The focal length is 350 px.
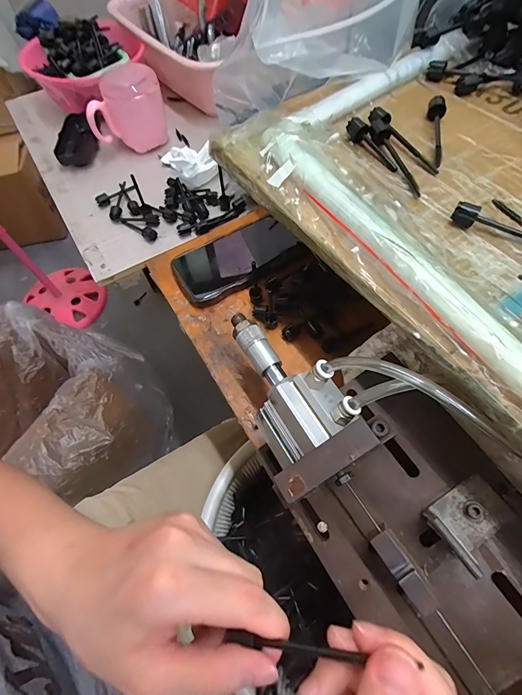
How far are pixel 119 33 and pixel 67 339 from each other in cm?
53.7

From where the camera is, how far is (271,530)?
45.5 centimetres

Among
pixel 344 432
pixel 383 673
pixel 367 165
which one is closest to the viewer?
pixel 383 673

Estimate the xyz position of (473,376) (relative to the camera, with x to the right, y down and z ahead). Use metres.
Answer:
(0.123, 0.017, 0.202)

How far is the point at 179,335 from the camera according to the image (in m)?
1.247

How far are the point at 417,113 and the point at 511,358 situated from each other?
266mm

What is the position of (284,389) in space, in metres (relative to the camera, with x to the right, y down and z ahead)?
(0.017, 0.031, 0.252)

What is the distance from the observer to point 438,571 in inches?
9.55

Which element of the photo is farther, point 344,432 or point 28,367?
point 28,367

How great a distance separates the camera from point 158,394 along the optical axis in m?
0.927

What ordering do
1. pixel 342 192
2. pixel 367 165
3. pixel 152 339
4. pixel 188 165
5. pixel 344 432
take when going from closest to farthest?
pixel 344 432
pixel 342 192
pixel 367 165
pixel 188 165
pixel 152 339

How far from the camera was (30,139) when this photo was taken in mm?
559

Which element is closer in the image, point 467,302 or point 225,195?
point 467,302

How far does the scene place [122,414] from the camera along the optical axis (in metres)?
0.665

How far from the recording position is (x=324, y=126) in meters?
0.311

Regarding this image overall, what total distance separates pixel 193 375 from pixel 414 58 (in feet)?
3.456

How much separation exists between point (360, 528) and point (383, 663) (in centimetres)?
13.0

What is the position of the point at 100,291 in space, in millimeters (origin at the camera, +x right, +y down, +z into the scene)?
(-589, -204, 1271)

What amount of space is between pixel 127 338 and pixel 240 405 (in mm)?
972

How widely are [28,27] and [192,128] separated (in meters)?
0.366

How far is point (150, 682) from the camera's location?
151 millimetres

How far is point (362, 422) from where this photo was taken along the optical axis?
220 millimetres
